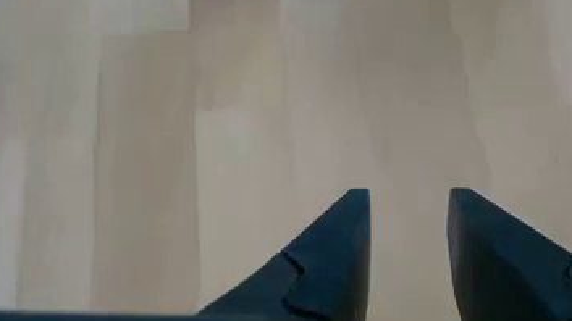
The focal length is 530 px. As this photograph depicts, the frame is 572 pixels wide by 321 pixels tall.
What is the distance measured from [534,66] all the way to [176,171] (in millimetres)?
190

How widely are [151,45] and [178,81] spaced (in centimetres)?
2.6

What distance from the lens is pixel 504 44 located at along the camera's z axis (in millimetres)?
265

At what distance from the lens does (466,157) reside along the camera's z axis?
0.250m

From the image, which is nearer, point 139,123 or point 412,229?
point 412,229

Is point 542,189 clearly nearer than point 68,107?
Yes

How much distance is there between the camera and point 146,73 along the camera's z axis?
27.2 cm

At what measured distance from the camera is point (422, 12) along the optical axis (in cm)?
27.3

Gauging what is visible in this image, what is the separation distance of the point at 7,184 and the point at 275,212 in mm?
126

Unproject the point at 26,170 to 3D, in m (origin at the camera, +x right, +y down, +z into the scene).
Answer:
(-0.121, 0.004, 0.261)

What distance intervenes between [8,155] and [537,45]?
10.69 inches

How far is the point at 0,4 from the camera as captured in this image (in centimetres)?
28.8

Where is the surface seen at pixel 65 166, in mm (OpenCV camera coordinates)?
(-103, 3, 260)

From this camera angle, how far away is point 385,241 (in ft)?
0.792

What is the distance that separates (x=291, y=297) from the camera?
0.208 feet

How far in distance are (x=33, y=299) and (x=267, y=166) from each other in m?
0.116

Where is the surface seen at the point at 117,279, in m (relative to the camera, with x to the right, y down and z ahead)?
(-0.073, 0.052, 0.245)

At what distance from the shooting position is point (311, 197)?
0.817 ft

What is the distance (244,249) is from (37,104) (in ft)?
0.415

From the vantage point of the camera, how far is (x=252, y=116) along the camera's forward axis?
0.859ft
